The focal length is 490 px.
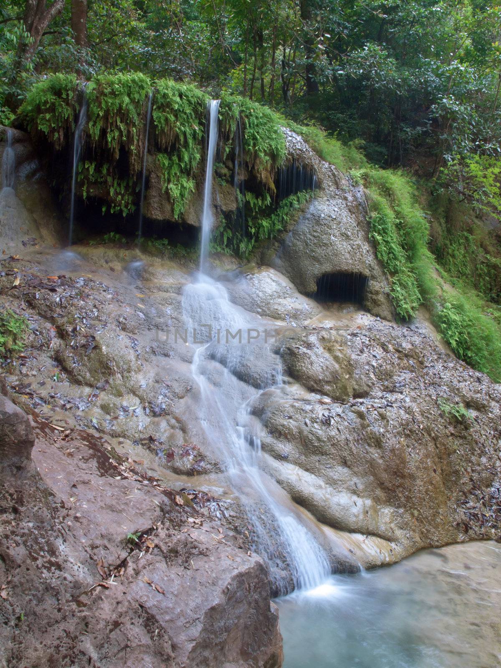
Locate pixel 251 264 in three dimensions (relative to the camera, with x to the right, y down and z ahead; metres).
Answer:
(0.02, -1.46, 10.34)

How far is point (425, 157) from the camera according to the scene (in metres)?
14.8

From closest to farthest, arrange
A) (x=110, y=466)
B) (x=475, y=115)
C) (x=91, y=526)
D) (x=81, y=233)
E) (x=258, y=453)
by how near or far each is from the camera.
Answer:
(x=91, y=526), (x=110, y=466), (x=258, y=453), (x=81, y=233), (x=475, y=115)

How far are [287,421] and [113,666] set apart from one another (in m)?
3.72

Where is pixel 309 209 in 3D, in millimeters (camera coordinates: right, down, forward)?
(1266, -2662, 10570)

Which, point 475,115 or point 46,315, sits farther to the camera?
point 475,115

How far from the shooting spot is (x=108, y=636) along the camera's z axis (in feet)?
10.0

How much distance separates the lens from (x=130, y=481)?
4.41m

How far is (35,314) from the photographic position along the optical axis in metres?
6.38

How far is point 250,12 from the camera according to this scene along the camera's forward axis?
1402cm

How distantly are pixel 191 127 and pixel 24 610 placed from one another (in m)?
8.36

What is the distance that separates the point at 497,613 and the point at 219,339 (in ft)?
16.5

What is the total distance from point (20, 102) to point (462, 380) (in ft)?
33.6

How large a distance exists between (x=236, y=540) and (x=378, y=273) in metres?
7.35

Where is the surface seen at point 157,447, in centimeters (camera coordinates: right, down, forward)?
(-105, 128, 556)

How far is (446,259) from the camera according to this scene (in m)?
13.8

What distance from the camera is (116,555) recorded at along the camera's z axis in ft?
11.5

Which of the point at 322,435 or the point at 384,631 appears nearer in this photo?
the point at 384,631

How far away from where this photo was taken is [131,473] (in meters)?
4.70

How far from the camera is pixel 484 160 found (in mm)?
13578

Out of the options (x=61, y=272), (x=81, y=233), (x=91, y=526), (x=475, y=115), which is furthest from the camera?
(x=475, y=115)

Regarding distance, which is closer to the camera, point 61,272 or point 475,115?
point 61,272

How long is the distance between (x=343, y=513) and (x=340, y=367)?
87.9 inches
